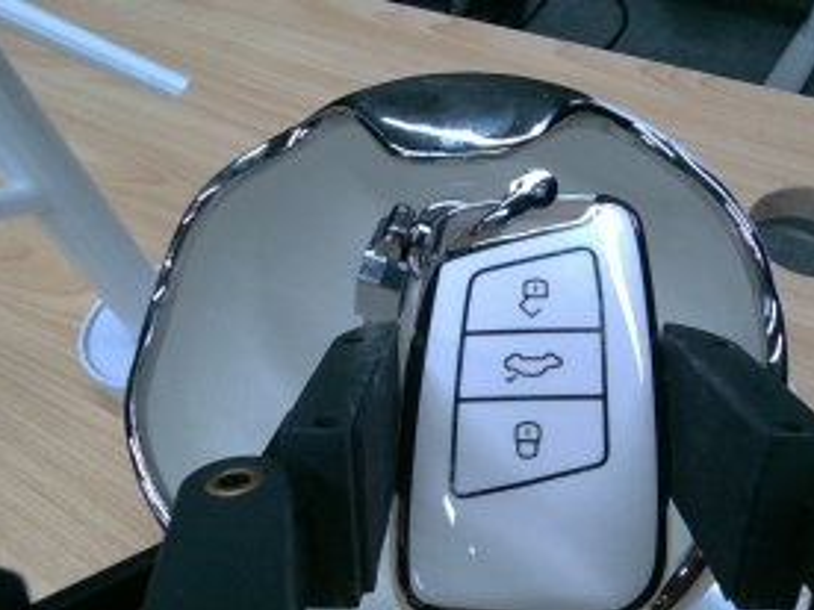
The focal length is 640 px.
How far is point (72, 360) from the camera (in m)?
0.247
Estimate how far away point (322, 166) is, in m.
0.145
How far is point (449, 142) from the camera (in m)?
0.121
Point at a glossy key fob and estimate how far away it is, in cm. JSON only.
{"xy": [532, 528], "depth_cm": 8.9}
